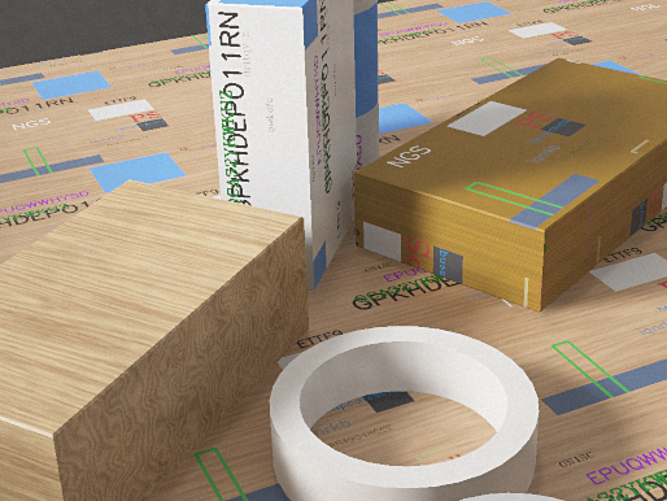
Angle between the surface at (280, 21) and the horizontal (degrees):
90
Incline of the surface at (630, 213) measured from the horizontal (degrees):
90
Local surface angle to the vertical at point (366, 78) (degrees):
0
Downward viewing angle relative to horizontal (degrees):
29
